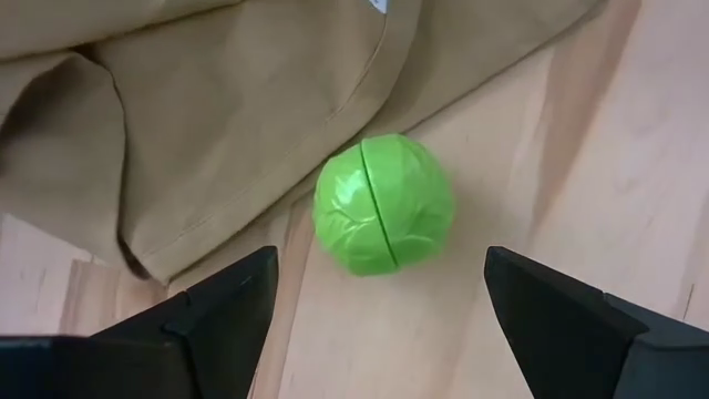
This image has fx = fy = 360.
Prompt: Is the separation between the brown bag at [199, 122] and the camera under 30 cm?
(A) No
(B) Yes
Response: B

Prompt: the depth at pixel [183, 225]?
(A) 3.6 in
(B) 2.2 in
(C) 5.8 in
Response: C

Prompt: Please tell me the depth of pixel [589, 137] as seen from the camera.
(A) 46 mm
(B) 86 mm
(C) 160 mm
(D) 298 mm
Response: C

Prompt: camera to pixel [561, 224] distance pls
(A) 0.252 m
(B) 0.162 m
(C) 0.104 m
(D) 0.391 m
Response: B

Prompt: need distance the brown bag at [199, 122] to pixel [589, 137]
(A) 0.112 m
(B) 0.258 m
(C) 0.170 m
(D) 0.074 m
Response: C

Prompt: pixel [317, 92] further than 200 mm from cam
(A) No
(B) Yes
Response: A

